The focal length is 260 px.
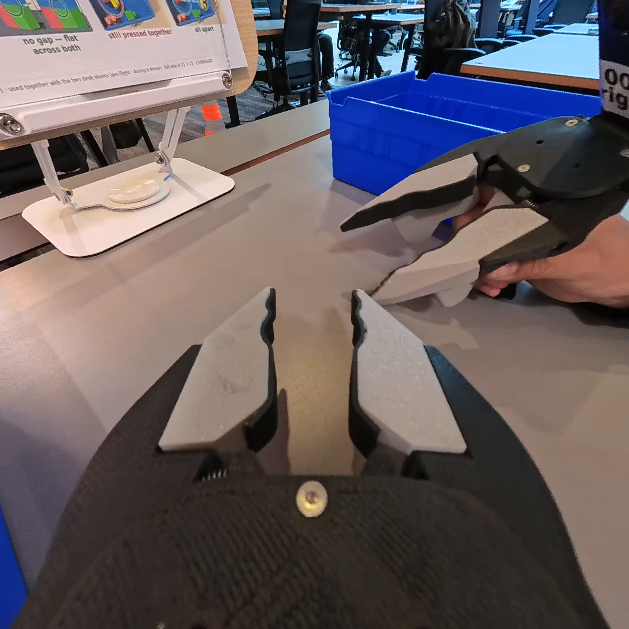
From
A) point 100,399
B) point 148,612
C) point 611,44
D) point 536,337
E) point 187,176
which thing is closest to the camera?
point 148,612

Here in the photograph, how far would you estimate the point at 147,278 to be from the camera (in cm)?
26.0

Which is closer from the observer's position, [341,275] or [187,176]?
[341,275]

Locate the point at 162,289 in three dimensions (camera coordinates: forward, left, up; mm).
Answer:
(250, 144, 23)

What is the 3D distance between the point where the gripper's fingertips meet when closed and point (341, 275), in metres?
0.12

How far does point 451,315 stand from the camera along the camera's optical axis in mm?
231

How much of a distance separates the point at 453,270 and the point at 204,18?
0.33 metres

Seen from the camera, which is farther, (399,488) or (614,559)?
(614,559)

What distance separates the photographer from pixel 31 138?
7.69 inches

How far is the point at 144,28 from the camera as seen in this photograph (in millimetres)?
222

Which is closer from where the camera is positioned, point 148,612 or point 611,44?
point 148,612

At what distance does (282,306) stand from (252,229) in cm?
12.9

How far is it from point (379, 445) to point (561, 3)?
6757 mm

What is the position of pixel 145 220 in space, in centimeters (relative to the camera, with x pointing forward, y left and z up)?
(31.7, 20.3, 11.2)

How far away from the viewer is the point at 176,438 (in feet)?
0.21

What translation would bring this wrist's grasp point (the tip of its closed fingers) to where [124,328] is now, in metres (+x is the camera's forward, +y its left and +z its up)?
(0.068, 0.159, -0.026)

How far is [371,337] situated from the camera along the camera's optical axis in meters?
0.10

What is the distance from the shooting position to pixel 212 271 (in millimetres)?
267

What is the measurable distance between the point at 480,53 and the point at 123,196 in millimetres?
2157

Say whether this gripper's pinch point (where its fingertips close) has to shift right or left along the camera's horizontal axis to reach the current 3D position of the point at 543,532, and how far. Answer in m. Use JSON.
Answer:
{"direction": "right", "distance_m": 0.042}

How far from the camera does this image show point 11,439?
0.17 meters

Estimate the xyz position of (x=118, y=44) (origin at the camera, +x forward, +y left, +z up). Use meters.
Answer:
(0.213, 0.158, 0.218)

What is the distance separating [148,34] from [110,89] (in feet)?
0.20

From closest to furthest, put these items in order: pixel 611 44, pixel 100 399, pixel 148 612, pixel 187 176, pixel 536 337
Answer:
pixel 148 612 < pixel 611 44 < pixel 100 399 < pixel 536 337 < pixel 187 176

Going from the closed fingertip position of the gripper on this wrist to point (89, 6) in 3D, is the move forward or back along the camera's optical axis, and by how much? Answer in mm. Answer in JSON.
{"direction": "forward", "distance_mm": 43}

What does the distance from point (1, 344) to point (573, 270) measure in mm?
428

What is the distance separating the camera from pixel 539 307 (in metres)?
0.24
